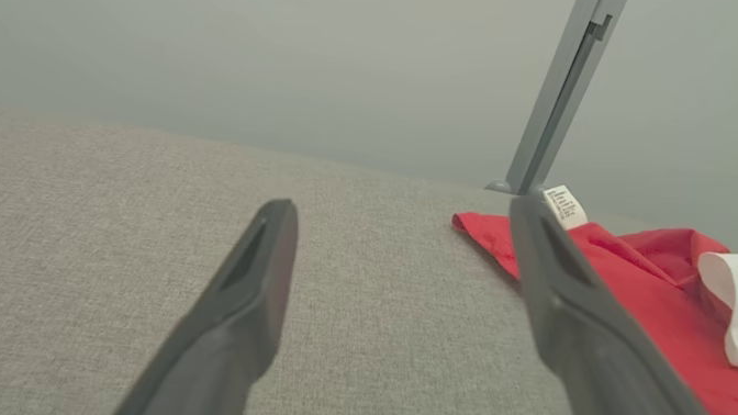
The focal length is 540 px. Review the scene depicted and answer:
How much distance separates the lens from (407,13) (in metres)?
0.654

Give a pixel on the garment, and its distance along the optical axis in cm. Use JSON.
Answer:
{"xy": [680, 328], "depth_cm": 29.0}

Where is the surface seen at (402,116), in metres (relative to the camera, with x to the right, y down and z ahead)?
(0.047, -0.122, 0.726)

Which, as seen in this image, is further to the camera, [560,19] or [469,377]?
[560,19]

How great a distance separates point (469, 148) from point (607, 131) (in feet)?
0.685

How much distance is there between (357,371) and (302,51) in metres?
0.507

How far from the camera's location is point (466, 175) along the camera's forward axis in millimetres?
776

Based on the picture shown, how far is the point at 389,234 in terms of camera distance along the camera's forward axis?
35.9cm

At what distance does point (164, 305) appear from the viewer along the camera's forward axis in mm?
264

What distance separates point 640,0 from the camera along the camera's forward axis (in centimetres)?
65.9

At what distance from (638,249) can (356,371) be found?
0.710 ft

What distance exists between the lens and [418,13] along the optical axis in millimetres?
654

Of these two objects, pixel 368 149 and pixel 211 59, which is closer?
pixel 211 59

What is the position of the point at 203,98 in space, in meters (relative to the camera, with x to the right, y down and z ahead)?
(-0.210, -0.140, 0.702)

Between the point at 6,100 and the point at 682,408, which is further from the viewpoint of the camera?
the point at 6,100

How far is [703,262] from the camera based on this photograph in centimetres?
29.4

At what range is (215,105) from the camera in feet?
2.326

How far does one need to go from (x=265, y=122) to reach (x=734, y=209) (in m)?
0.754
